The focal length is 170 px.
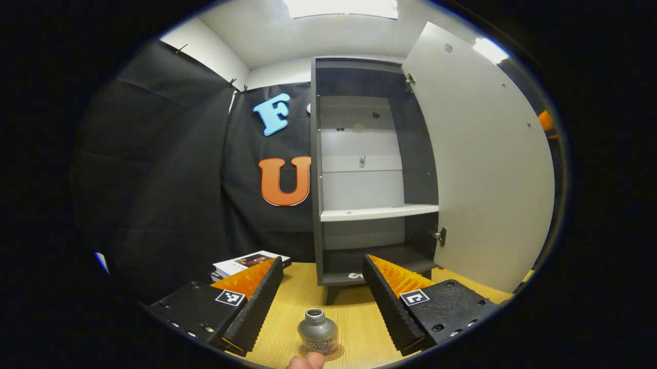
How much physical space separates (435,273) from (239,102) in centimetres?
155.4

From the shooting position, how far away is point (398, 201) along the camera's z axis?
2.010ft

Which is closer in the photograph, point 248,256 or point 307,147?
point 248,256

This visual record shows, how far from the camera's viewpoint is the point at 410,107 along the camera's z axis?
18.19 inches

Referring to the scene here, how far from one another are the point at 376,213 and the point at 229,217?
2.636 feet

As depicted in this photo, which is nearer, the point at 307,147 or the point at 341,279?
the point at 341,279

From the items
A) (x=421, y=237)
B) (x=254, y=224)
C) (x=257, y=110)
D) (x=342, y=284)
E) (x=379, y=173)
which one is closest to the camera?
(x=342, y=284)

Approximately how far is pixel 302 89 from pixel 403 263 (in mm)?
1252

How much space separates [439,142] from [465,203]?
19.3 cm

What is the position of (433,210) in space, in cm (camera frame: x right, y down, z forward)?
(27.0, 7.3, 34.9)

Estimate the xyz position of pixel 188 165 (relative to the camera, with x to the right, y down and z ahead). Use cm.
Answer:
(-68.5, -11.5, 59.0)

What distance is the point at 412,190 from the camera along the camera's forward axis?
535 millimetres

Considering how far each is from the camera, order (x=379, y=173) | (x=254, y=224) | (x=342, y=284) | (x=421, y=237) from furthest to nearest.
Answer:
(x=254, y=224), (x=379, y=173), (x=421, y=237), (x=342, y=284)

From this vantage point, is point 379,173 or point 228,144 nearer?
point 379,173

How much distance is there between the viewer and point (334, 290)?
1.269 ft

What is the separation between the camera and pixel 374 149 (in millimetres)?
629

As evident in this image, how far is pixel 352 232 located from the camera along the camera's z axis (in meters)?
0.592

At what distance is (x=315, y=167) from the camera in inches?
14.63

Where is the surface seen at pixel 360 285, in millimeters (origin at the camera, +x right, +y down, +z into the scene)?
(120, 403, 473)

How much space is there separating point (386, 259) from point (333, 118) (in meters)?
0.647

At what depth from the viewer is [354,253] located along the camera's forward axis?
0.532 meters

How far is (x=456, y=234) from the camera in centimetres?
27.8

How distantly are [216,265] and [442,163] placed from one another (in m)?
0.752
